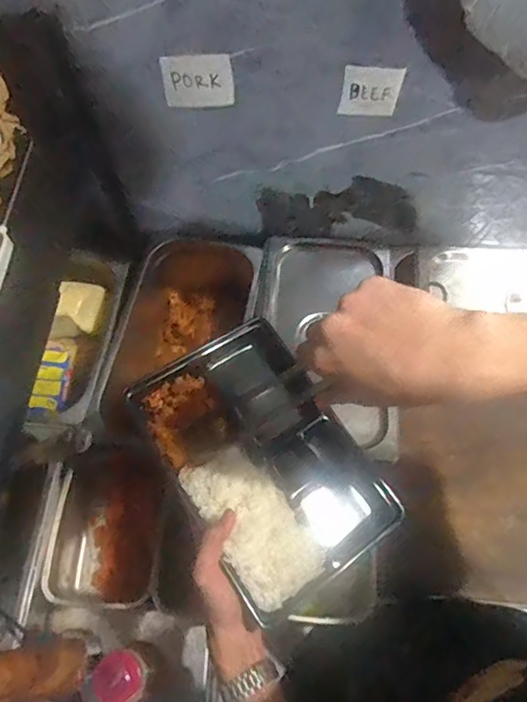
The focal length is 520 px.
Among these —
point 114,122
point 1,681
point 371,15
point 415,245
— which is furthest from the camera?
point 415,245

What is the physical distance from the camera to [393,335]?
13.31 inches

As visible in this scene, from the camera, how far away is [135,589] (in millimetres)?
671

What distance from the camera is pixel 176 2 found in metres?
0.493

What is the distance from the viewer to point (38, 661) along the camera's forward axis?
29.1cm

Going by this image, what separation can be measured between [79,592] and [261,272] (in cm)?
48.3

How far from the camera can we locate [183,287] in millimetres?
825

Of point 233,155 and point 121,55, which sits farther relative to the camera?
point 233,155

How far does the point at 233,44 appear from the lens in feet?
1.702

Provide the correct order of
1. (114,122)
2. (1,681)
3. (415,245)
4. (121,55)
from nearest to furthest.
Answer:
(1,681)
(121,55)
(114,122)
(415,245)

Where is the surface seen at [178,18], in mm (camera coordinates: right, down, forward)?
(-82, -320, 506)

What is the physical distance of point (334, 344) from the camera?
0.351 m

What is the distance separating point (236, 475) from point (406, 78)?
43.6cm

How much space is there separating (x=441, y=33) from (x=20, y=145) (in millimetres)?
440

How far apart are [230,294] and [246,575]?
1.495 ft

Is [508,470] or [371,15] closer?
[371,15]

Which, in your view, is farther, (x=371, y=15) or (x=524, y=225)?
(x=524, y=225)

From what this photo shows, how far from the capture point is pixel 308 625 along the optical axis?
0.591m

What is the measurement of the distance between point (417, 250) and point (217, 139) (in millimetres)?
325

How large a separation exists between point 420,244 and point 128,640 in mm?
660

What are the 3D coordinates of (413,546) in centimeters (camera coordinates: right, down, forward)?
(18.7, 24.5, 65.7)

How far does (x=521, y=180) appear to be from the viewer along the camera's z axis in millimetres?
633

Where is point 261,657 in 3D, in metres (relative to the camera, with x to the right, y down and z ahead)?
(-0.002, 0.280, 0.479)
